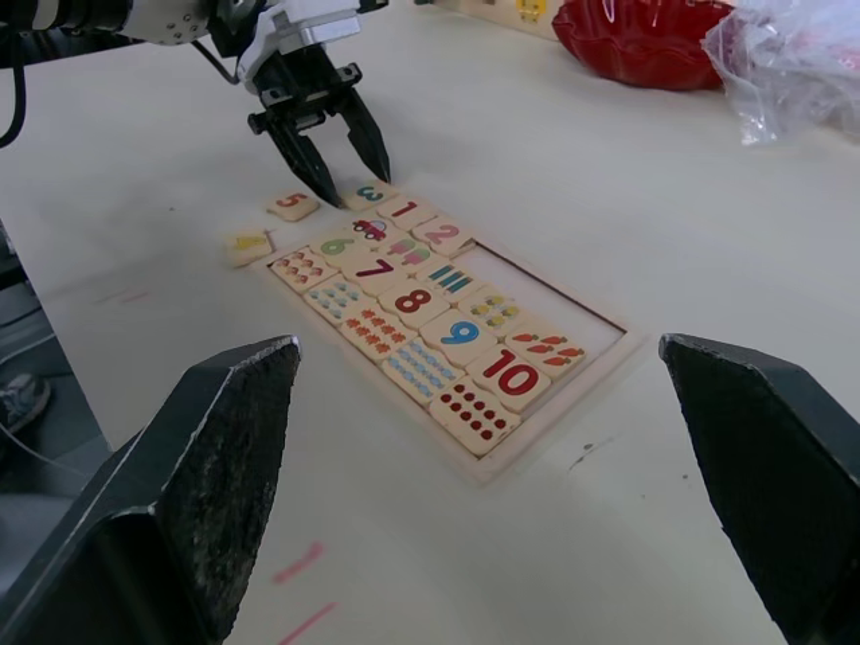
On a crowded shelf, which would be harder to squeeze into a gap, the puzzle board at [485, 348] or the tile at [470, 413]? the puzzle board
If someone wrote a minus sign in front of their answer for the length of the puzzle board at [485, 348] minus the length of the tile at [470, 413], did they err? yes
